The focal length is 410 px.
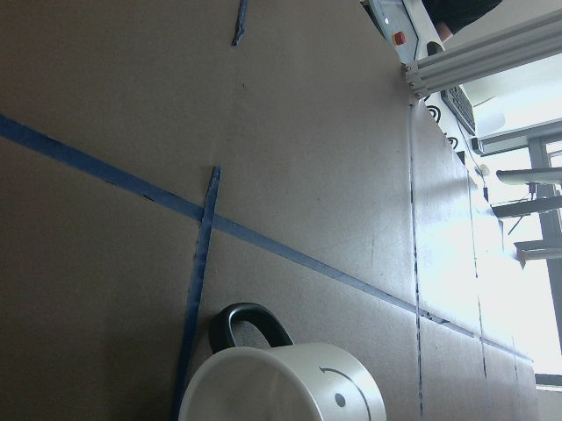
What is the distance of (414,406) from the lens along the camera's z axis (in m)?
0.505

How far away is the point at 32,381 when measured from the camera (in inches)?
6.81

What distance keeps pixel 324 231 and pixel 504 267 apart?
101.9 centimetres

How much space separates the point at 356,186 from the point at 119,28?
302mm

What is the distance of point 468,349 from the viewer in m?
0.746

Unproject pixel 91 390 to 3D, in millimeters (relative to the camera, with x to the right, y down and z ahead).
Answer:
(-90, 85, 192)

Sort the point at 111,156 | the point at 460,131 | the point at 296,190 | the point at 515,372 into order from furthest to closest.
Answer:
1. the point at 460,131
2. the point at 515,372
3. the point at 296,190
4. the point at 111,156

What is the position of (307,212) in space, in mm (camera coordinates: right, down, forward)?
(24, 0, 372)

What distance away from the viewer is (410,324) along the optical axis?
0.536m

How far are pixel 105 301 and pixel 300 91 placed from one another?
272 millimetres

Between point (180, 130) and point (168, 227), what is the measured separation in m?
0.065

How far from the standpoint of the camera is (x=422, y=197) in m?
0.660

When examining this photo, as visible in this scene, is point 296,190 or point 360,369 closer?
point 360,369

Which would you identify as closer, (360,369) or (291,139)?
(360,369)

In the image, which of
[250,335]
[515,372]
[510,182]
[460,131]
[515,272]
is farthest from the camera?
[460,131]

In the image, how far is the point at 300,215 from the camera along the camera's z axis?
36.2cm

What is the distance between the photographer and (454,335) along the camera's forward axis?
0.690 m

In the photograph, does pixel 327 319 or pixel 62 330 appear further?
pixel 327 319

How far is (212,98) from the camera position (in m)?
0.292

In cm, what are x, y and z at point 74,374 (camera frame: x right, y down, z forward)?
(-9.5, 7.5, 18.7)

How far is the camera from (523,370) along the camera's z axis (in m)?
1.200

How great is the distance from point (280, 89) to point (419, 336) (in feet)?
1.272

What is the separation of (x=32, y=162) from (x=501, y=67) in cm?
65.9
